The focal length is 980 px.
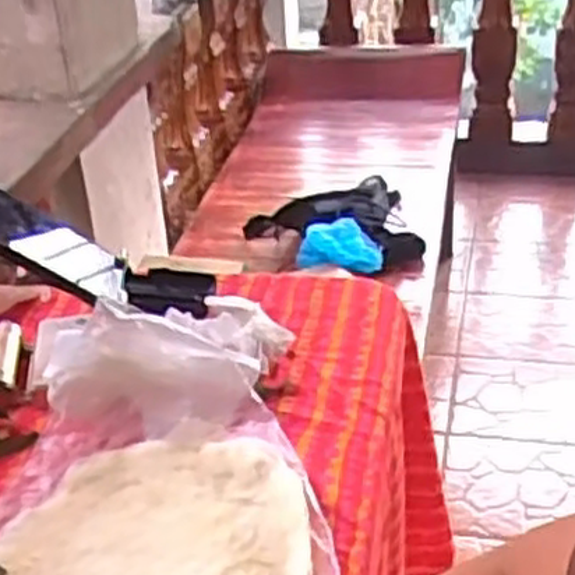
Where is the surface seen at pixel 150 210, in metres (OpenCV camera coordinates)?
(-0.255, -0.143, 1.819)

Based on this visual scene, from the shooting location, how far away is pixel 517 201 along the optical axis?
2.809 m

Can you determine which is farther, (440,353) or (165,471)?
(440,353)

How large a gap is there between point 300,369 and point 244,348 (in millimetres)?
46

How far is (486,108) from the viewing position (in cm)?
277.7

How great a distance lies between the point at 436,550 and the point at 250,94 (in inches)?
70.72

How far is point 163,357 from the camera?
0.716 meters

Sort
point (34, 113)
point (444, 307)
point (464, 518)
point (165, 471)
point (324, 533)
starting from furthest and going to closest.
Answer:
point (444, 307) → point (464, 518) → point (34, 113) → point (165, 471) → point (324, 533)

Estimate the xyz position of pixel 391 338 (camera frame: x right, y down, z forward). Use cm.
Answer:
(8.5, 4.2, 81.2)

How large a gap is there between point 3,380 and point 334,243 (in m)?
1.122

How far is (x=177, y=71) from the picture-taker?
2054 mm

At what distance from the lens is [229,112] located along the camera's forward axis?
2456 mm

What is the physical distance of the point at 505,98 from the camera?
107.98 inches

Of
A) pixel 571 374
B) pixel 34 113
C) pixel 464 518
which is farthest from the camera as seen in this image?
pixel 571 374

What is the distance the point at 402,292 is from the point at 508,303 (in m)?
0.647

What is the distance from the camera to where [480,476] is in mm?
1913

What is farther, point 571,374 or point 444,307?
point 444,307

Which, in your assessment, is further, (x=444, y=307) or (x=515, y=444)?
(x=444, y=307)

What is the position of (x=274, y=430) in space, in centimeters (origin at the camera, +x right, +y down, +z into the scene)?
(-0.9, 10.0, 68.1)

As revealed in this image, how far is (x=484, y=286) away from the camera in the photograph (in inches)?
99.84

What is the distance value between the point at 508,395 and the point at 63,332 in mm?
1492

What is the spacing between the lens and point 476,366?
2227mm

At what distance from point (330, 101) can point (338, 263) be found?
839 millimetres
